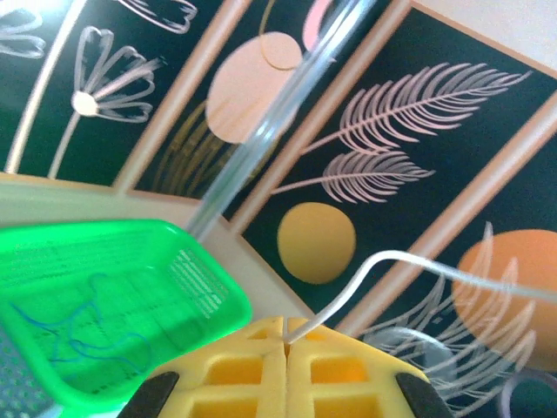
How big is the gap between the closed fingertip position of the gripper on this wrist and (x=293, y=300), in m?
0.69

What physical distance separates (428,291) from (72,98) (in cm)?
66.5

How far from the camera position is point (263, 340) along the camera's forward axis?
7.8 cm

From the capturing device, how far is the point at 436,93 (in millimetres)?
651

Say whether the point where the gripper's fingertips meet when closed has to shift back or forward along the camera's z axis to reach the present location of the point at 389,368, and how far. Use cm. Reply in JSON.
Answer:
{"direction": "back", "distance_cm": 2.8}

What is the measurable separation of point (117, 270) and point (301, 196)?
402 millimetres

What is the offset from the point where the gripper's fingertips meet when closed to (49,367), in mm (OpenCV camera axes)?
(-216, 114, 228)

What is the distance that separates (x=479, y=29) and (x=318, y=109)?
33.1 centimetres

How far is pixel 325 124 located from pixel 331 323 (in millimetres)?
426

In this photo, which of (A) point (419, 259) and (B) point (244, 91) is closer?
(A) point (419, 259)

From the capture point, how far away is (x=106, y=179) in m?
0.61

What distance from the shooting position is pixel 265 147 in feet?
2.68

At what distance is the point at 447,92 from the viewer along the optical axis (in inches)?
25.29

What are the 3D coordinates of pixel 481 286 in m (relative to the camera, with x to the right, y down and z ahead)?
(0.361, 0.132, 0.601)

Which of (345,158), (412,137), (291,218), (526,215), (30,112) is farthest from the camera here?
(291,218)

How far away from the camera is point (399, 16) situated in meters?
0.69

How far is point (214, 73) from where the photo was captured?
2.011ft

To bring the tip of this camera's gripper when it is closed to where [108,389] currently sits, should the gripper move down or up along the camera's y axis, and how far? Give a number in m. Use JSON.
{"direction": "down", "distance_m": 0.195}

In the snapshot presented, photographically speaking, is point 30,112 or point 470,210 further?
point 470,210

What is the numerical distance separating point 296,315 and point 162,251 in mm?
316

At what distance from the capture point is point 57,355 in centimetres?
43.0

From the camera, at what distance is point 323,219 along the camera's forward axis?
747 mm

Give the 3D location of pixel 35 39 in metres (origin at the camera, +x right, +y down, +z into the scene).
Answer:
(-0.283, -0.200, 0.399)

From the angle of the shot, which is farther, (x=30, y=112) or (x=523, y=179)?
(x=523, y=179)

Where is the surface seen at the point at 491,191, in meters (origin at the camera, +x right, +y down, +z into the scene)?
(0.378, -0.035, 0.601)

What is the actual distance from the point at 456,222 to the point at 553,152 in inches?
7.29

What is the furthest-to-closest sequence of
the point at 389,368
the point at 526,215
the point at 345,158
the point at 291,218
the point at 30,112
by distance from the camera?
the point at 291,218 → the point at 345,158 → the point at 526,215 → the point at 30,112 → the point at 389,368
